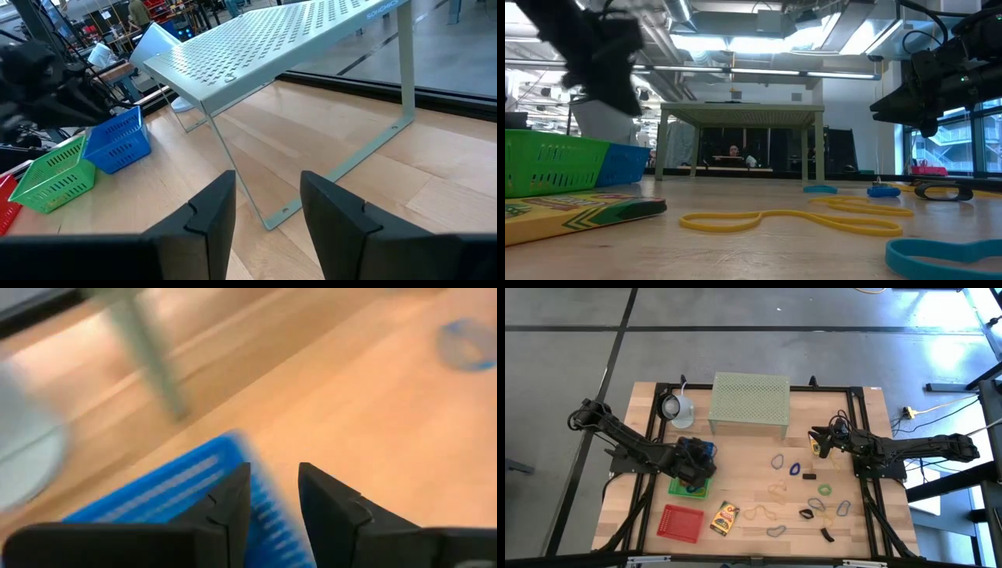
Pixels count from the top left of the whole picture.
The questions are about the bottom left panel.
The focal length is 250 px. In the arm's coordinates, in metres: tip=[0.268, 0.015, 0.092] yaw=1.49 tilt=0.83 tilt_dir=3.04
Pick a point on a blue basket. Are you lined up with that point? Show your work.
Blue basket: pixel (186, 491)
Going straight down, the gripper lands at: (265, 502)
Offset right in the picture ≈ -0.057 m
Offset up in the picture ≈ 0.014 m
Picture right, in the arm's axes = (cos(yaw), sin(yaw)) = (cos(1.49), sin(1.49)) = (0.081, 0.997)
Picture up, in the arm's axes = (-sin(yaw), cos(yaw)) = (-0.997, 0.081)
Move = offset right · picture right + offset up · picture up = -0.057 · (0.081, 0.997) + 0.014 · (-0.997, 0.081) = (-0.019, -0.056) m
New position = tip + move = (0.268, 0.015) + (-0.019, -0.056) = (0.249, -0.041) m
Length of the move = √((-0.019)² + (-0.056)²) = 0.059 m
Lined up (within 0.02 m)? 0.059 ≥ 0.02, so no
